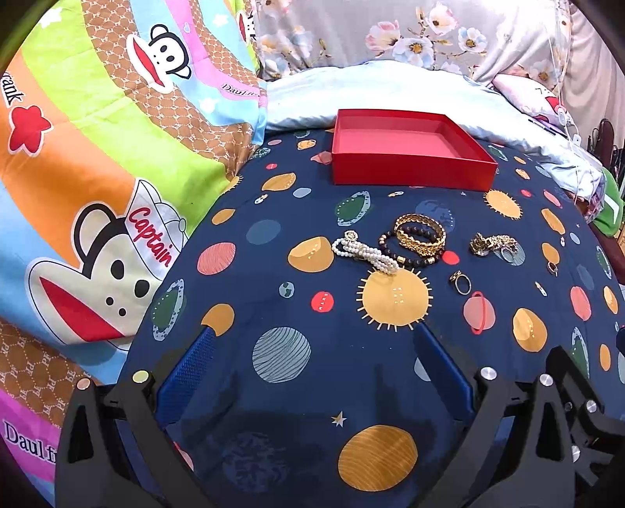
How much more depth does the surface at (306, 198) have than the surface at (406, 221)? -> ~0.05 meters
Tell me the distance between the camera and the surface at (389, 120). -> ~0.44 meters
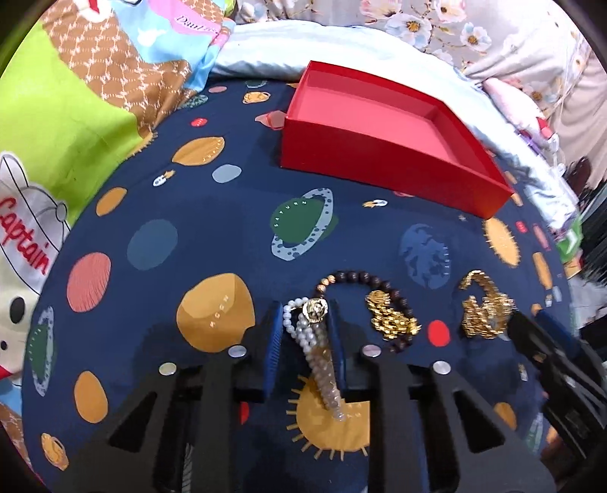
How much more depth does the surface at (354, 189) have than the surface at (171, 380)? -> ~0.13 meters
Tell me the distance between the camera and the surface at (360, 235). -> ~0.17 meters
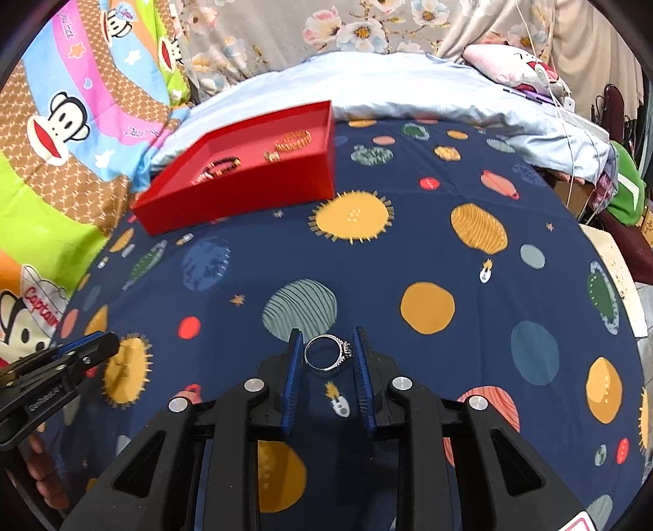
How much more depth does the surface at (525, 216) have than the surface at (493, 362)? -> ~0.06 meters
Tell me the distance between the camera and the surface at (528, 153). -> ~0.33 meters
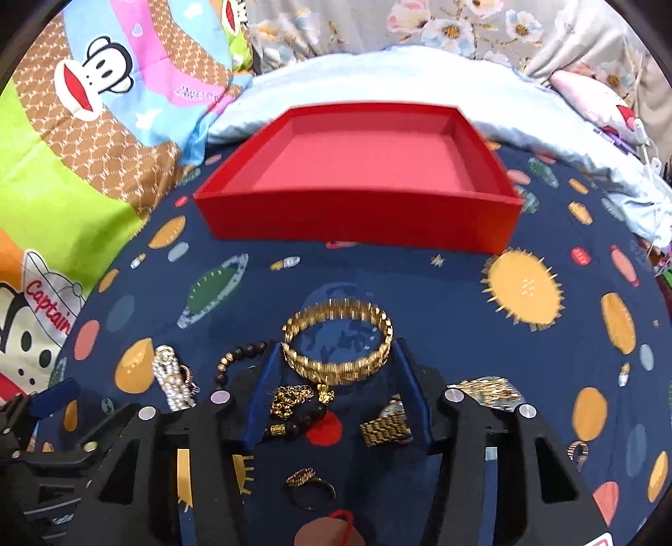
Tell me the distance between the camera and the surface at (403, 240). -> ~0.18 meters
